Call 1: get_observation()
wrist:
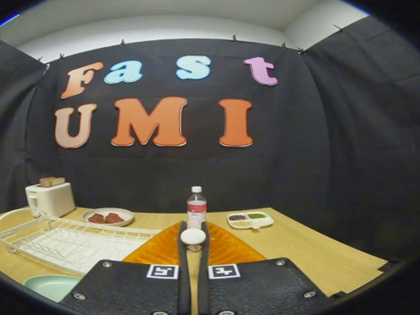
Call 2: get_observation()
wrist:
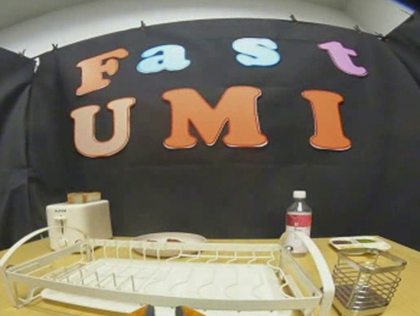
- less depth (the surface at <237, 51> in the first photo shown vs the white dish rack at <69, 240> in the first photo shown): The white dish rack at <69, 240> in the first photo shown.
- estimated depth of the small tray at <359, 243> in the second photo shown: 59.1 cm.
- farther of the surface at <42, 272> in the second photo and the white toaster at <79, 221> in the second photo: The white toaster at <79, 221> in the second photo.
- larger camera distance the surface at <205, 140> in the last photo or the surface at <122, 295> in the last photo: The surface at <205, 140> in the last photo.
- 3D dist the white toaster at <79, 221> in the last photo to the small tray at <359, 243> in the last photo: 73.7 cm.
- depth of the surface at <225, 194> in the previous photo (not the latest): 77.0 cm.
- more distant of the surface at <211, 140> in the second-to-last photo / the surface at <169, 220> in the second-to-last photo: The surface at <211, 140> in the second-to-last photo.
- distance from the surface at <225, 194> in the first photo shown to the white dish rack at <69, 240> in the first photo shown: 61.6 cm.
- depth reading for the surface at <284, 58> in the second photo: 87.7 cm.
